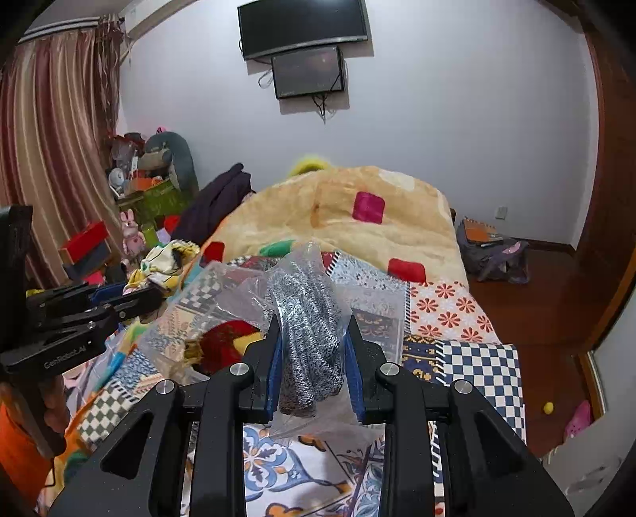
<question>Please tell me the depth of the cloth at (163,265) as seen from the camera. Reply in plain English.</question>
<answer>Relative to the camera, the cloth at (163,265) sits at a depth of 17.2 cm.</answer>
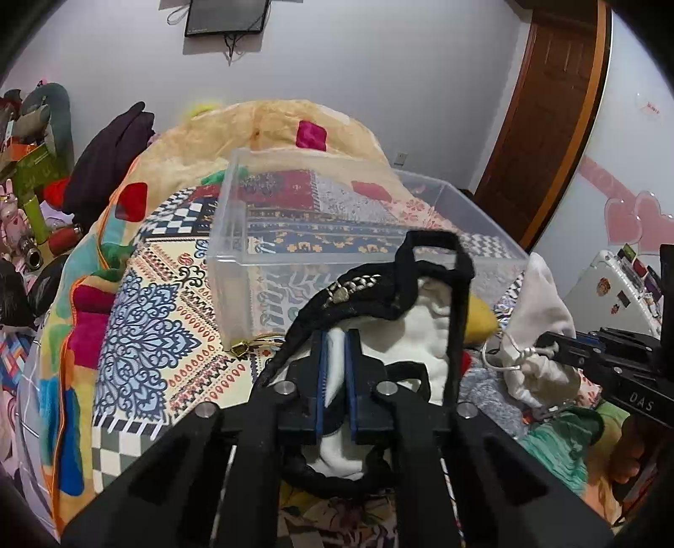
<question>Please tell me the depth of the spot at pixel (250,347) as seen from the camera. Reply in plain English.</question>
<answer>Relative to the camera, the spot at pixel (250,347) sits at a depth of 15.6 cm.</answer>
